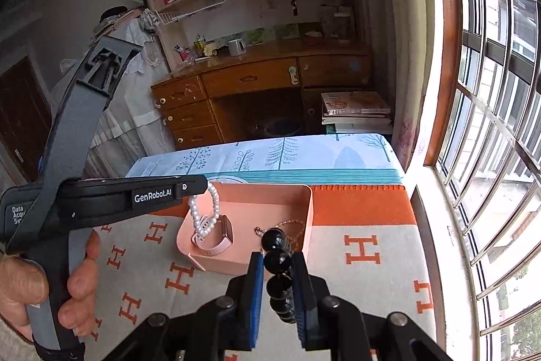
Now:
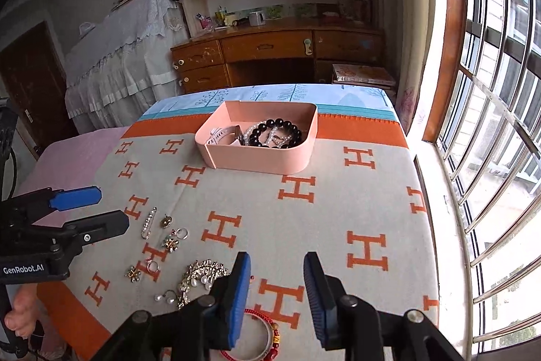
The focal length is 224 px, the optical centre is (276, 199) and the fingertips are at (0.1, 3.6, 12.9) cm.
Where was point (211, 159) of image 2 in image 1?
[198, 264]
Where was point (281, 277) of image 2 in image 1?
out of view
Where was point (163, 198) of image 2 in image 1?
[156, 302]
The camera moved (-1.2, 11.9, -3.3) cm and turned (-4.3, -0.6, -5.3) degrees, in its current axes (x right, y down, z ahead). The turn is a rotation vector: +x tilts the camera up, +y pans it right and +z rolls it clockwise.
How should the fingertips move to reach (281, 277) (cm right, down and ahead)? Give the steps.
In image 1: out of view, so can't triangulate
Depth ≈ 22.4 cm
Right of the camera ≈ 0.5 cm
Down from the camera ≈ 8.1 cm
Offset = (right, down, depth) - fingertips = (0.5, 8.1, 22.4) - (0.1, 3.6, 12.9) = (0.4, 4.5, 9.5) cm
Between the fingers? no
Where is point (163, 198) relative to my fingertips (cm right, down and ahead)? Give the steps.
In image 1: (156, 302)
Lens distortion: too large to triangulate
Depth ≈ 32.0 cm
Right of the camera ≈ -17.7 cm
Down from the camera ≈ -0.3 cm
Offset = (right, down, depth) - fingertips = (-17.7, -0.3, 32.0) - (0.1, 3.6, 12.9) = (-17.8, -3.9, 19.1) cm
Between the fingers? no
